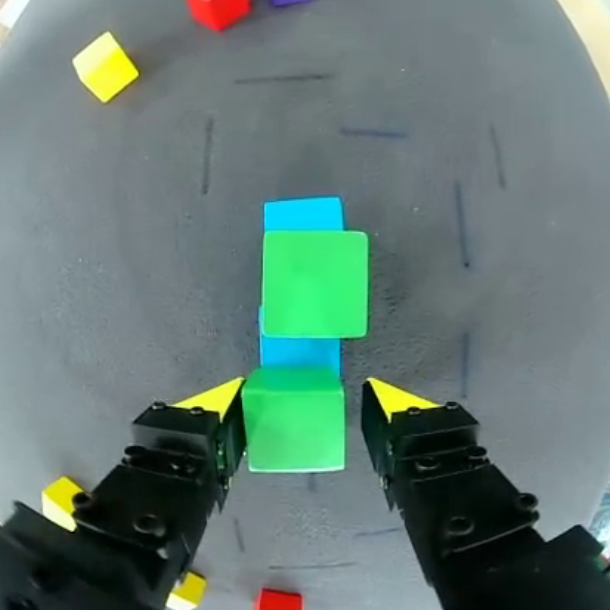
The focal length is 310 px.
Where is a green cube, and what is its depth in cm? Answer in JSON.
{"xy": [315, 279], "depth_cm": 8.6}
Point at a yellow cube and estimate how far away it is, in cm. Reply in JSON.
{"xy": [105, 67], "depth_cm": 12.2}
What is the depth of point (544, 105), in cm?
15.5
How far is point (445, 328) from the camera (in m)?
0.145
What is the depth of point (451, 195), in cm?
14.9
